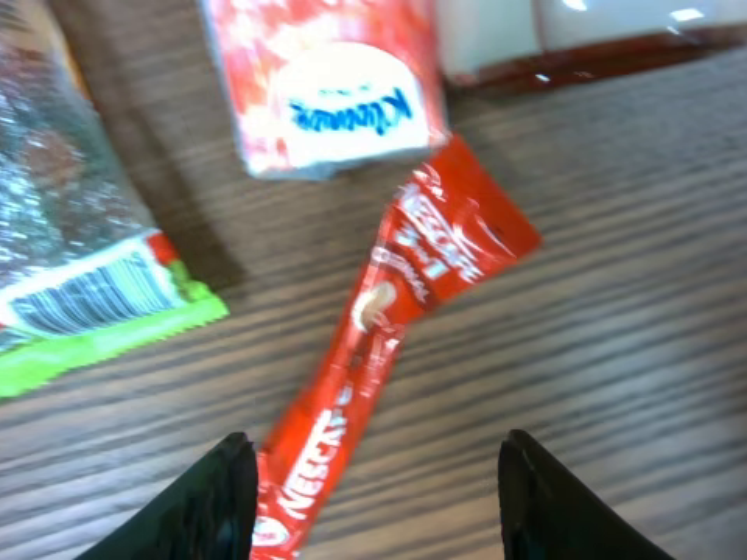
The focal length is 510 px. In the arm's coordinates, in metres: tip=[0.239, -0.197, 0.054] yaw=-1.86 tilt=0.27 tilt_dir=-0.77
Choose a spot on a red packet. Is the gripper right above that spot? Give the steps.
Red packet: at (439, 266)
Spot straight below the gripper: (354, 348)
Gap right in the picture ≈ 0.023 m
Gap up in the picture ≈ 0.027 m
Picture right, in the arm's axes = (cos(yaw), sin(yaw)) = (cos(-1.86), sin(-1.86)) = (-0.285, -0.958)
Picture up, in the arm's axes = (-sin(yaw), cos(yaw)) = (0.958, -0.285)
Move = gap right * picture right + gap up * picture up = 0.023 * (-0.285, -0.958) + 0.027 * (0.958, -0.285) = (0.019, -0.030) m
New position = tip + move = (0.239, -0.197) + (0.019, -0.030) = (0.258, -0.227) m
Length of the move = sqrt(0.019^2 + (-0.030)^2) = 0.036 m
Lined up (within 0.02 m)? 0.036 >= 0.02, so no
